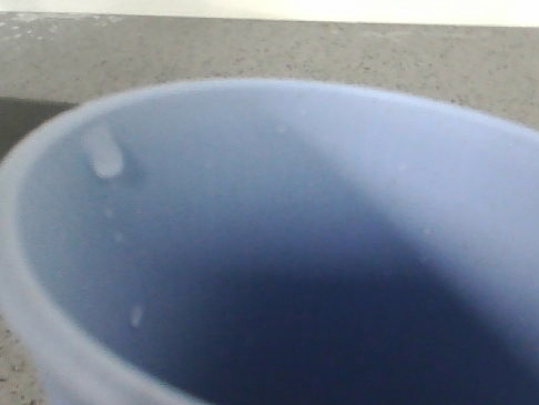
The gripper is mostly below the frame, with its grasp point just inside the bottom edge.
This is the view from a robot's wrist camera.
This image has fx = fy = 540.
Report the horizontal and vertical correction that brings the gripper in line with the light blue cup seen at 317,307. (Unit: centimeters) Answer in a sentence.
0.2 centimeters to the left and 1.8 centimeters up should do it.
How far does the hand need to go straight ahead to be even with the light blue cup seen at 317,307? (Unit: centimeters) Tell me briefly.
Something like 0.9 centimeters.
